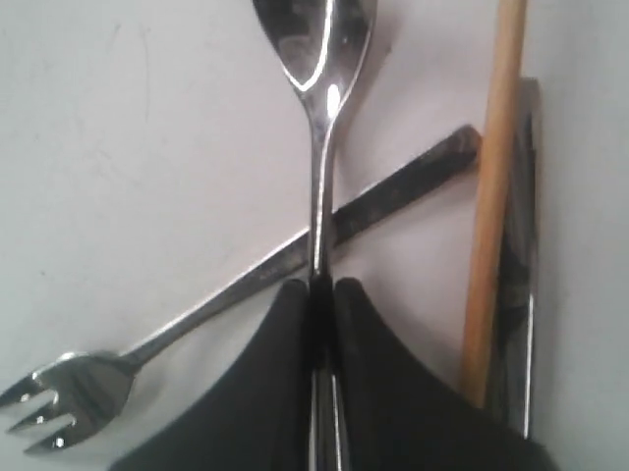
the steel spoon at pixel column 320, row 60 to the surface at column 451, row 69 dist - 31 mm.
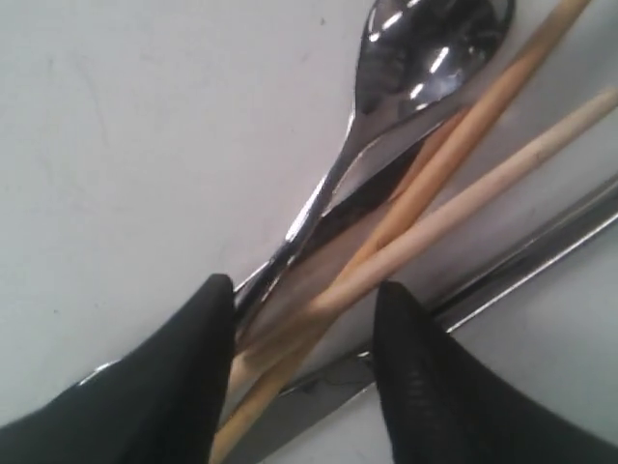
the steel spoon at pixel column 426, row 47 to the wooden chopsticks at pixel column 454, row 155 dist - 26 mm.
